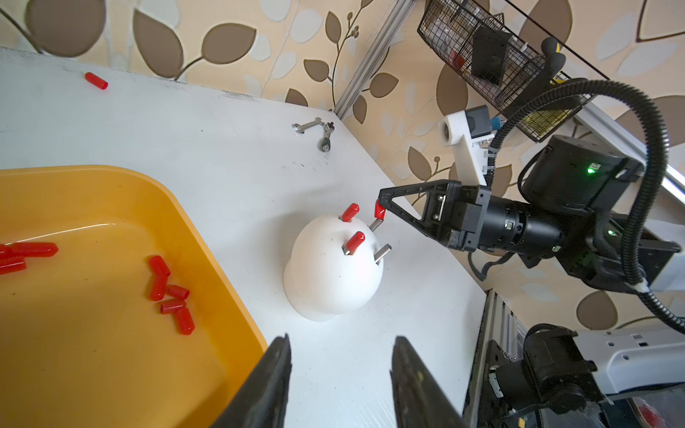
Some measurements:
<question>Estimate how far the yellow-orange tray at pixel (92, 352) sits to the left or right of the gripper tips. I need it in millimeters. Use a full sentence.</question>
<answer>Lining my fingers up with the yellow-orange tray at pixel (92, 352) takes a sideways move of 192 millimeters to the left.</answer>
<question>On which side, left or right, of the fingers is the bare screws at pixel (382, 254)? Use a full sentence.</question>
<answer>To bring the tool in line with the bare screws at pixel (382, 254), nudge it right.</answer>
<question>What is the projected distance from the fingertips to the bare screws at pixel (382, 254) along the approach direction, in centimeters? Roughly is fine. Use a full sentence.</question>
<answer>Along where the gripper points, the separation between its tips and the bare screws at pixel (382, 254) is 16 centimeters.</answer>
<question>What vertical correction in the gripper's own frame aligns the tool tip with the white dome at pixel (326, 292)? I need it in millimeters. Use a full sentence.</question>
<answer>The up/down move of the end effector in its own frame that lines it up with the white dome at pixel (326, 292) is 97 millimeters down.</answer>
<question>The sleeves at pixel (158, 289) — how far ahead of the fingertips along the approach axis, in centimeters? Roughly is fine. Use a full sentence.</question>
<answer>Ignoring sideways offset, the sleeves at pixel (158, 289) is ahead of the fingertips along the tool axis by 11 centimeters.</answer>
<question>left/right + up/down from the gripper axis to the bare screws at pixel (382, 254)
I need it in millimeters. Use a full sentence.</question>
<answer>To center the bare screws at pixel (382, 254) on the tool axis, the gripper moves 46 millimeters to the right and 76 millimeters down.</answer>
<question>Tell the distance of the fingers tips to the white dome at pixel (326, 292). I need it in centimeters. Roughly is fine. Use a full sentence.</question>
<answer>The separation between the fingertips and the white dome at pixel (326, 292) measures 16 centimeters.</answer>
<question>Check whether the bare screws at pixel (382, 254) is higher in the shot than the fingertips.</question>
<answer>Yes.</answer>
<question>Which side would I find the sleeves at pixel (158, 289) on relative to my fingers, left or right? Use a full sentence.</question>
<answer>The sleeves at pixel (158, 289) is positioned to the gripper's left.</answer>
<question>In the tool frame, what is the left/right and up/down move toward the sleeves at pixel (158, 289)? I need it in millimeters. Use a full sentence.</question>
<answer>To center the sleeves at pixel (158, 289) on the tool axis, the gripper moves 174 millimeters to the left and 74 millimeters down.</answer>
